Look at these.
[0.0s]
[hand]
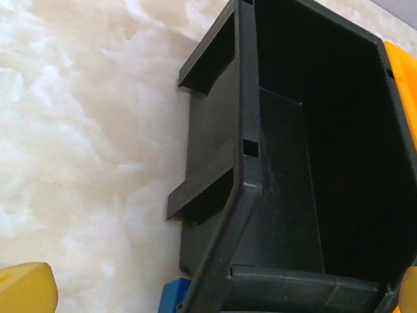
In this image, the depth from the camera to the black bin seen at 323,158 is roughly 26 cm.
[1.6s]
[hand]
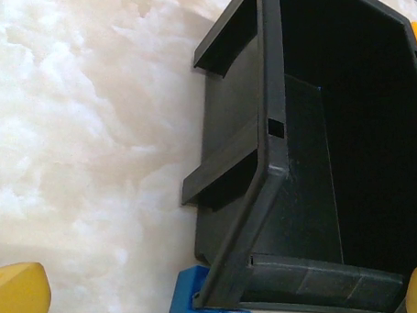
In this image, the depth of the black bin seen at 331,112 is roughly 26 cm.
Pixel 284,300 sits 16 cm from the camera.
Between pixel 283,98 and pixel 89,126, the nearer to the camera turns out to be pixel 283,98.
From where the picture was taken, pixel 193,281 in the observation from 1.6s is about 15 cm away.
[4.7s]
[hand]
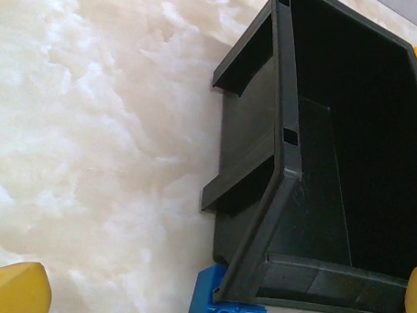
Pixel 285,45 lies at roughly 17 cm from the camera.
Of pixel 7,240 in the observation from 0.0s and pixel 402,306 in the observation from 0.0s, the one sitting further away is pixel 7,240 in the observation from 0.0s.
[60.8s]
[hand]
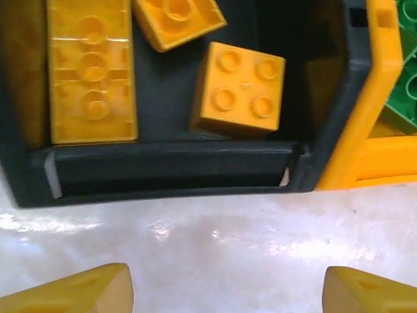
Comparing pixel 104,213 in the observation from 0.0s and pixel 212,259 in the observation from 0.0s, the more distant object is pixel 104,213 in the observation from 0.0s.
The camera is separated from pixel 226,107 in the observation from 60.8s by 14 cm.
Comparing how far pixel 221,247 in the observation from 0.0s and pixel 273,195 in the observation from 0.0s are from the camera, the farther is pixel 273,195 in the observation from 0.0s.
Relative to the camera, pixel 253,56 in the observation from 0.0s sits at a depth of 16 cm.
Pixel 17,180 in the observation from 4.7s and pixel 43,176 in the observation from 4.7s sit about 1 cm from each other.
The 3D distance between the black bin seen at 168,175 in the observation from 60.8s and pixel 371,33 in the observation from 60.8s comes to 9 cm.
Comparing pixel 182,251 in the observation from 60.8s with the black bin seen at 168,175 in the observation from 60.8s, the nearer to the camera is the black bin seen at 168,175 in the observation from 60.8s.
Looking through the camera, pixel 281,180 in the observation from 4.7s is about 14 cm away.
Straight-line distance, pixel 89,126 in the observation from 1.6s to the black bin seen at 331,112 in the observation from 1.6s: 17 cm.
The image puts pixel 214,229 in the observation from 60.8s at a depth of 18 cm.
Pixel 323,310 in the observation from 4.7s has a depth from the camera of 17 cm.
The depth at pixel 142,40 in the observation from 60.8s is 18 cm.
